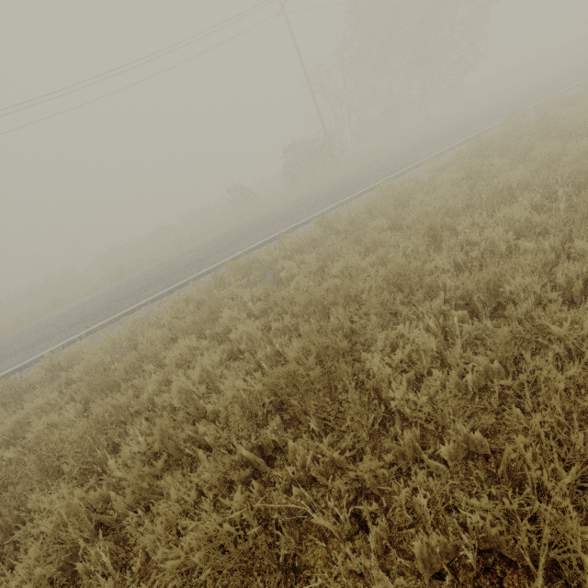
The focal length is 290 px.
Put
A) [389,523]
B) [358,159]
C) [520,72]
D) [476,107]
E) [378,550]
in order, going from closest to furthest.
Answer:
[378,550], [389,523], [358,159], [476,107], [520,72]

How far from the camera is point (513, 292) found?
10.5ft

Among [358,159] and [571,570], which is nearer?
[571,570]

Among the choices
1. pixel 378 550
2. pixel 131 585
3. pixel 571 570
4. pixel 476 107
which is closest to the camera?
pixel 571 570

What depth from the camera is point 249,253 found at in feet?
33.3

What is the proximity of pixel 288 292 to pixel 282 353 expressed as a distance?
173 centimetres

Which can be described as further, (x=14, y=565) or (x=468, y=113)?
(x=468, y=113)

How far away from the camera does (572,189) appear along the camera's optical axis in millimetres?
5137

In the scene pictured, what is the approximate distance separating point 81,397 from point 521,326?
6.92 metres

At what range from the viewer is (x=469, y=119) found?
17.5 m

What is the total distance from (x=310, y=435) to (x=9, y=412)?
6.08 metres

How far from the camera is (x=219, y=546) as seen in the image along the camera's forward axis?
2336 mm

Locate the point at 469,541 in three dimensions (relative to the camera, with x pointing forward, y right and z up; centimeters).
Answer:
(170, 102, -143)

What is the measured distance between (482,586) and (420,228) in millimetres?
4810

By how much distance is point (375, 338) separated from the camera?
3.65 m

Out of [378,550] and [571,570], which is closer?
[571,570]

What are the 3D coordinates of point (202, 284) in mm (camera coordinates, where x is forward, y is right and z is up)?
(7699, -2394, 253)

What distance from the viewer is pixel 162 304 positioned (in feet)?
29.0

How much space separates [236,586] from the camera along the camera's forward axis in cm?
221

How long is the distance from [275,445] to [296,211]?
1115 cm

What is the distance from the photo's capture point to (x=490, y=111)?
671 inches

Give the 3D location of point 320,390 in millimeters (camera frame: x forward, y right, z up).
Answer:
(3340, 297, -1101)
